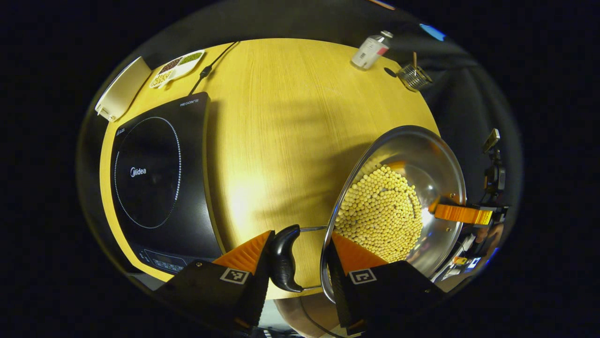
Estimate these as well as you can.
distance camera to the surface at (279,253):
4.1 inches
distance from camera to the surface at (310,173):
7.0 inches
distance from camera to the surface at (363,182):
7.2 inches
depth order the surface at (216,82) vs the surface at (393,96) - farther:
the surface at (393,96)
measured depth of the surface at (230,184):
6.3 inches
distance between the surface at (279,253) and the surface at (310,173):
4.2 inches
